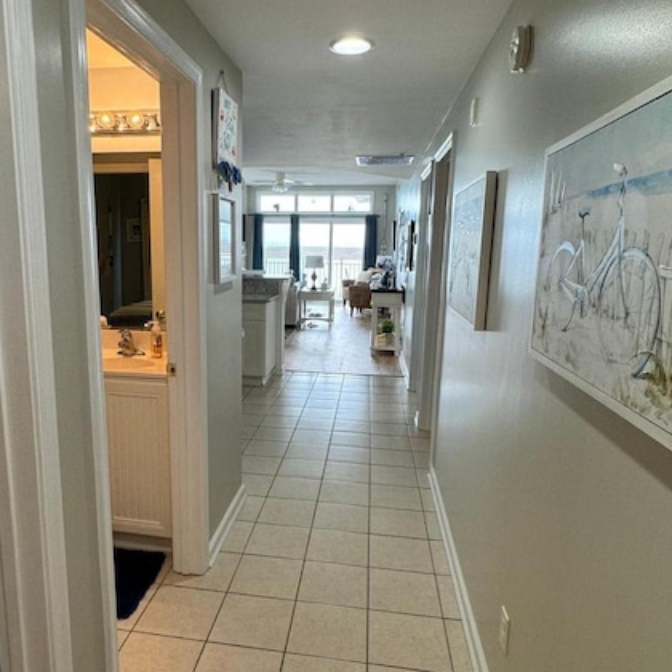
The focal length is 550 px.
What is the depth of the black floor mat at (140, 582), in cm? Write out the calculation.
Opposite edges: (122, 547), (122, 621)
Physical span ≈ 34.6 cm
Span in the image = 621 - 547 = 74 px
Distance from the camera = focal length × physical span / span in the image = 550 × 34.6 / 74 = 257.2 cm
